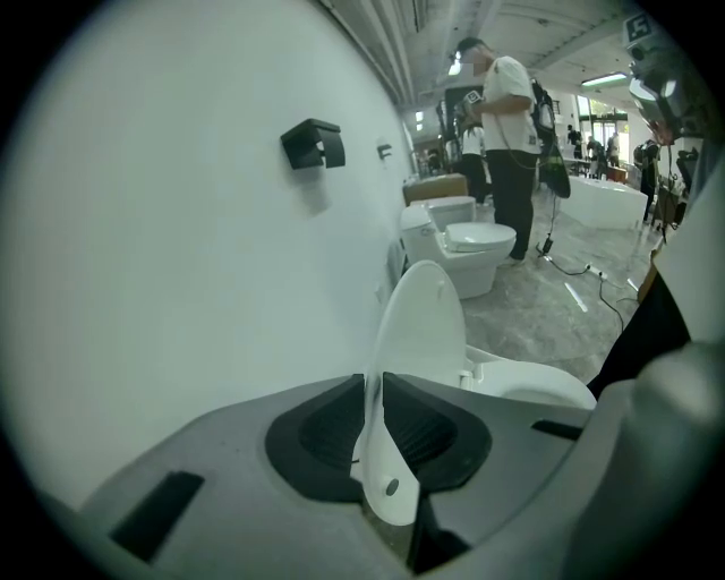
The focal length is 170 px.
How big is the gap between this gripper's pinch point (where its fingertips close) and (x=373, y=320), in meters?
0.720

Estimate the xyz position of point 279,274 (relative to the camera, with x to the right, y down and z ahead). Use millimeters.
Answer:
(-197, -34, 349)

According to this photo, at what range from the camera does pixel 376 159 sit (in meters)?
1.106

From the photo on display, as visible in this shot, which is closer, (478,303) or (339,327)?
(339,327)

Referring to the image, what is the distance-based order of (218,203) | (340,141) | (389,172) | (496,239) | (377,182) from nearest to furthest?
(218,203) → (340,141) → (496,239) → (377,182) → (389,172)

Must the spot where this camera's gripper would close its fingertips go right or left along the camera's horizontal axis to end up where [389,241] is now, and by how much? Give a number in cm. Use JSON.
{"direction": "right", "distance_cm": 13.4}

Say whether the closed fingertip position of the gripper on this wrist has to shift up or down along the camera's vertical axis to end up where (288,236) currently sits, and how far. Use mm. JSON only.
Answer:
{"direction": "up", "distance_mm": 183}

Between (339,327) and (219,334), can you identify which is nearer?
(219,334)

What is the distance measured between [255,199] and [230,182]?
0.201 feet

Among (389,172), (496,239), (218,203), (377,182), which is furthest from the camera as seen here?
(389,172)

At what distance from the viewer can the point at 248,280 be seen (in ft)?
0.920

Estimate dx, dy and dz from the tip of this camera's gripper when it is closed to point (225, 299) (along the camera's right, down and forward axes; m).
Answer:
(-0.248, -0.038, 0.128)

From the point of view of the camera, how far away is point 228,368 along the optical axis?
0.224m

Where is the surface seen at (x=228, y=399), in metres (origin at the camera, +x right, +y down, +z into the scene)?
(-0.238, 0.184, 0.211)

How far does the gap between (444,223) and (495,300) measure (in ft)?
2.962

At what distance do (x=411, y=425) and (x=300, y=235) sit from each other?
44.9cm

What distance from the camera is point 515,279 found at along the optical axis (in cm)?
111.9

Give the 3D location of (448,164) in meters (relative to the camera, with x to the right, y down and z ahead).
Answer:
(2.036, -3.259, 3.622)

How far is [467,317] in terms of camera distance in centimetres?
103.3

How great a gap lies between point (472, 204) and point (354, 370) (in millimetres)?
1754

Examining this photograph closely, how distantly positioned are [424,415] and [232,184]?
0.419 meters

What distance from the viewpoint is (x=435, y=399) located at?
70mm

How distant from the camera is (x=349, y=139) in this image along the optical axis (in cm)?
70.6

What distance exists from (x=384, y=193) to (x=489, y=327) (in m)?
1.195

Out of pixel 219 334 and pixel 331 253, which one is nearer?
pixel 219 334

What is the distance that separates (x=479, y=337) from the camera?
35.37 inches

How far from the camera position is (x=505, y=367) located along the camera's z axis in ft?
1.195
